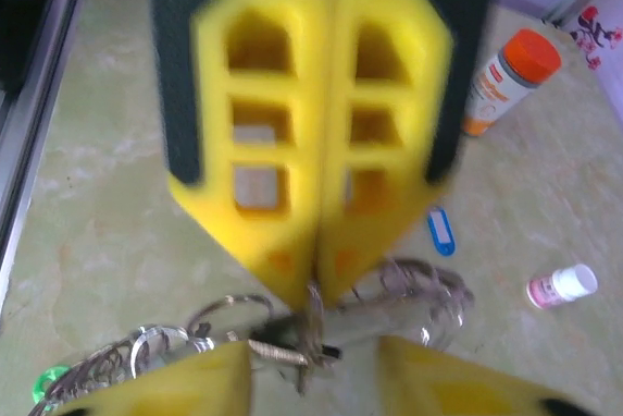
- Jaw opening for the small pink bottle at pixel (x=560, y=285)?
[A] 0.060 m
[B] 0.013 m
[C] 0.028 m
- C
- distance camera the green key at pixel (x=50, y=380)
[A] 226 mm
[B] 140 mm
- A
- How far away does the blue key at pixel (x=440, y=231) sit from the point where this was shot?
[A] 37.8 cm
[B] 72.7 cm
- A
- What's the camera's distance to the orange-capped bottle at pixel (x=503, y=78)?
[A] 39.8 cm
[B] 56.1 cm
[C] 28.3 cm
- A
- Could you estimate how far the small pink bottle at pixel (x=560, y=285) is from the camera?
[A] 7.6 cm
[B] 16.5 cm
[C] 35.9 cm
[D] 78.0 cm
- C
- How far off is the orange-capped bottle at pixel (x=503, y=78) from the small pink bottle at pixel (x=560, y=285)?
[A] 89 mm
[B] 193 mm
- B
